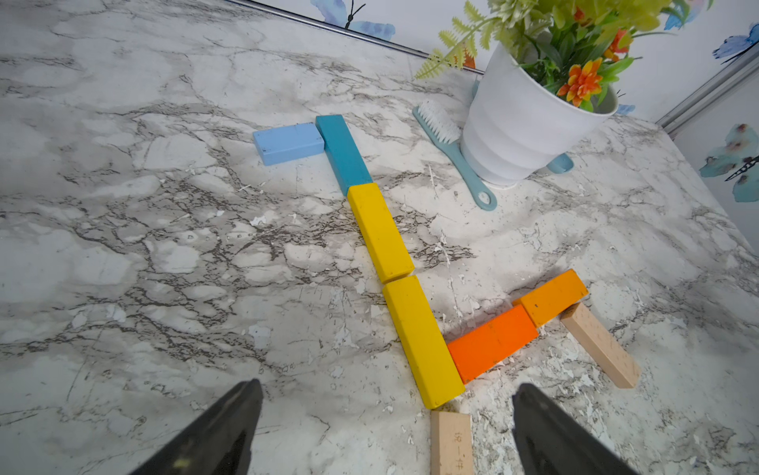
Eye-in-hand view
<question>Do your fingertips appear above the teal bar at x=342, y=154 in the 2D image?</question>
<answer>No.</answer>
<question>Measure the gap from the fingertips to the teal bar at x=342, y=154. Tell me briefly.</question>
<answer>The teal bar at x=342, y=154 sits 22.1 centimeters from the gripper's fingertips.</answer>
